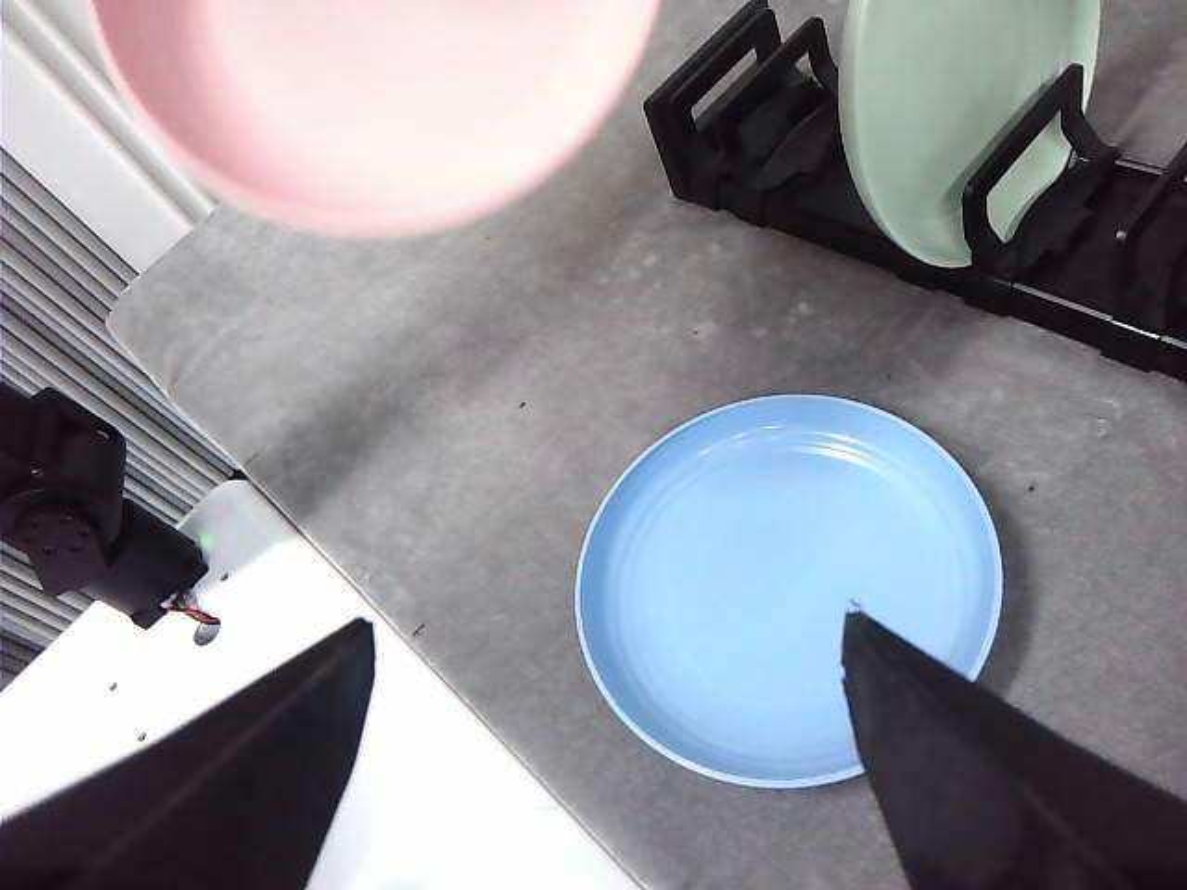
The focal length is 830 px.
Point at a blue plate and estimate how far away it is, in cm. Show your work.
Location: (776, 514)
Edges: (623, 721), (943, 451)
Size in the image = √((943 - 623)² + (721 - 451)²) = 419 px
Physical size ≈ 19.8 cm
Depth = focal length · physical size / size in the image = 830 · 19.8 / 419 = 39.2 cm
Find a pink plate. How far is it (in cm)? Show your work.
Location: (331, 115)
Edges: (145, 117), (601, 117)
Size in the image = 601 - 145 = 456 px
Physical size ≈ 16.4 cm
Depth = focal length · physical size / size in the image = 830 · 16.4 / 456 = 29.9 cm
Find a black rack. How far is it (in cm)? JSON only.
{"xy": [1089, 267], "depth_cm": 44.4}
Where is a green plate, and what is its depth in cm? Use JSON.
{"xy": [937, 73], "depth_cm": 42.1}
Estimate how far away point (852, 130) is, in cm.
38.4
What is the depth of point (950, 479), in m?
0.396
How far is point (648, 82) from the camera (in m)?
0.698
